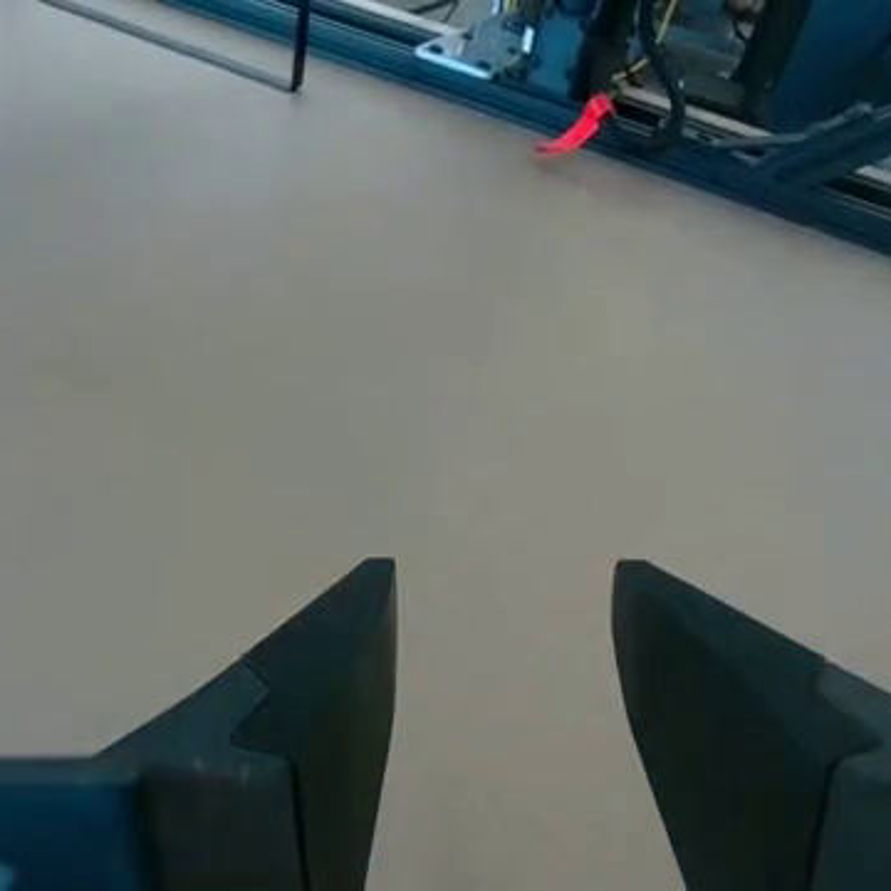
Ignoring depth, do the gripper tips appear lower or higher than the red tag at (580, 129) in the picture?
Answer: Lower.
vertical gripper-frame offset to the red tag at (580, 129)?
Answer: 7.2 cm up.
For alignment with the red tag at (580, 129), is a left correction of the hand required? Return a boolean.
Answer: False
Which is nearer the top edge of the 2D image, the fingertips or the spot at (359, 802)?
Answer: The fingertips.
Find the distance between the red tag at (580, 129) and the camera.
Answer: 41.0 cm.
